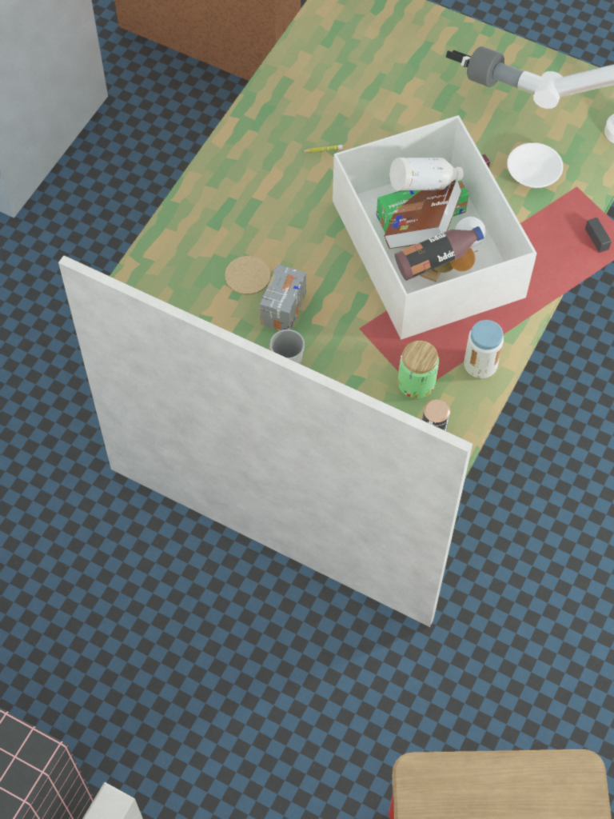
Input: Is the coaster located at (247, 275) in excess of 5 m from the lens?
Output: no
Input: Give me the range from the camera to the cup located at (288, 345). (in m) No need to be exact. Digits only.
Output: 3.1
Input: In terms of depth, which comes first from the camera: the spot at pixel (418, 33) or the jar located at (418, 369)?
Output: jar located at (418, 369)
